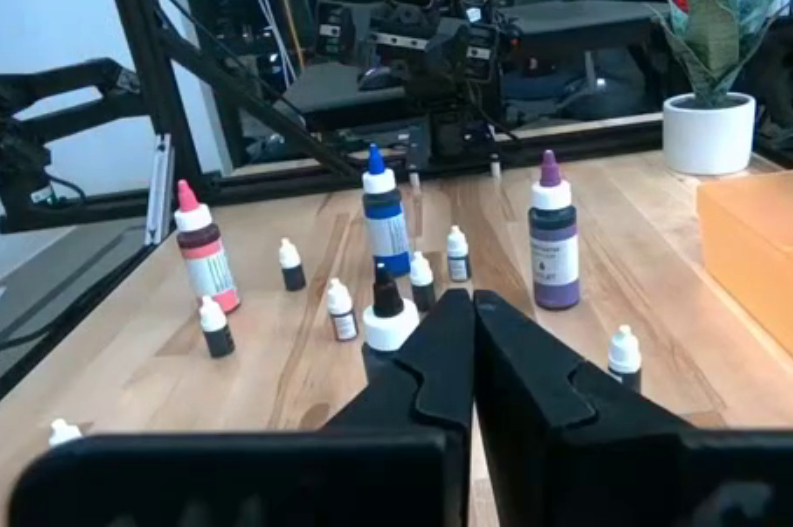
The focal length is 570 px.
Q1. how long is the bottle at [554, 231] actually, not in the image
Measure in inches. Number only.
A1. 4.6

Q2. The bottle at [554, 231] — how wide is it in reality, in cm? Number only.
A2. 3.3

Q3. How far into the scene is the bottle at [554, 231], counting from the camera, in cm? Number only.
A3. 40.5

